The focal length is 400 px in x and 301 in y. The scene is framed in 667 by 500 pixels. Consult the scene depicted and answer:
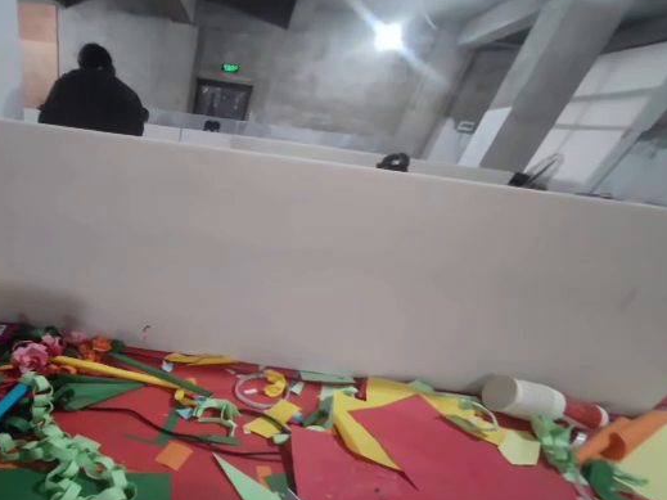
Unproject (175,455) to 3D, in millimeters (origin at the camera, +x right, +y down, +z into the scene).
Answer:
(-170, 304, 388)

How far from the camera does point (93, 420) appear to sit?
39.7cm

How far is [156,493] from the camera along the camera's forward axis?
1.080 ft

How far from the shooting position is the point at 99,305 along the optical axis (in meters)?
0.534

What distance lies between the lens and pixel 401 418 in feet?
1.891

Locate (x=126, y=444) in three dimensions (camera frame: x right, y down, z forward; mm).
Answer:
(-228, 292, 380)

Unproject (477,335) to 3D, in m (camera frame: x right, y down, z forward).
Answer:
(0.208, 0.178, 0.691)

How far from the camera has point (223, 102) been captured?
612.4cm

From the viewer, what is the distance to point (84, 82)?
1904 mm

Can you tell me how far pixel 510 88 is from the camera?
4.561m

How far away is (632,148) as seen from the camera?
6.098 m

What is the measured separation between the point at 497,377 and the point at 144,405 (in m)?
0.546

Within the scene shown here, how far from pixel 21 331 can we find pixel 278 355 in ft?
1.310

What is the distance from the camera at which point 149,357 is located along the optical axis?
544mm

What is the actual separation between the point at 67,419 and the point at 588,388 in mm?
822
